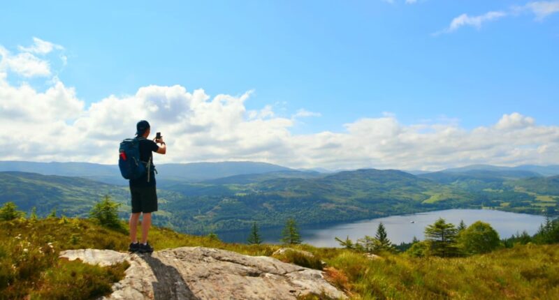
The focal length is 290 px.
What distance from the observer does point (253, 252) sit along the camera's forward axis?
12.6 metres

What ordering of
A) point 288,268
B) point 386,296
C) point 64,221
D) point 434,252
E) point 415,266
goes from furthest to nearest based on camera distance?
1. point 434,252
2. point 64,221
3. point 415,266
4. point 288,268
5. point 386,296

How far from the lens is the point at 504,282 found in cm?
997

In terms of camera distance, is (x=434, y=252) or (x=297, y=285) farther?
(x=434, y=252)

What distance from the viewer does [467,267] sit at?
38.2 ft

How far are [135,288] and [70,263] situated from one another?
72.6 inches

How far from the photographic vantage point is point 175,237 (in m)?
17.6

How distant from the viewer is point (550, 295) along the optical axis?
851 cm

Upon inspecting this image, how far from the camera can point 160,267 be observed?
756 centimetres

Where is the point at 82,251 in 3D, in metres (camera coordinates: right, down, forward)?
(-5.77, 2.98, 8.62)

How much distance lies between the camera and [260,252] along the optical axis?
12164mm

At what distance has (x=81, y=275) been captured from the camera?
20.3ft

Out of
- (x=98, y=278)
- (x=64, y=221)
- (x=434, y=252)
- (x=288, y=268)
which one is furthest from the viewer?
(x=434, y=252)

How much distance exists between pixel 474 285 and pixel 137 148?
37.1ft

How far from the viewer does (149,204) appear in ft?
29.5

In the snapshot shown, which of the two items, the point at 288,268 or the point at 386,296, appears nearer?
the point at 386,296

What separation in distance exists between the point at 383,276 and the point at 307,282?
241cm

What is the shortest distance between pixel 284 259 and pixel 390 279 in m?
3.38

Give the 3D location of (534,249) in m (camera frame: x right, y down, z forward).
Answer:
(15.30, 5.96, 17.61)

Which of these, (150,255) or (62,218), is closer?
(150,255)

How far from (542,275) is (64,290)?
47.8 ft

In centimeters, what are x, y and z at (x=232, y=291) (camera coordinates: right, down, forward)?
(-109, 329, 680)

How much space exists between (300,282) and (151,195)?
5184 millimetres
